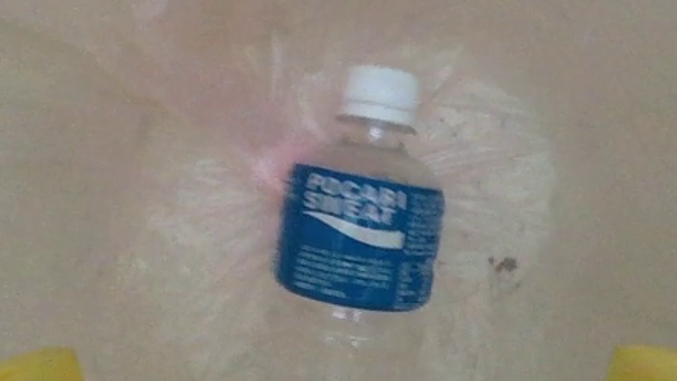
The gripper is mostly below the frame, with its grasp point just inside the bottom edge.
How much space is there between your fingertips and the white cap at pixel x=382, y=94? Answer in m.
~0.160 m

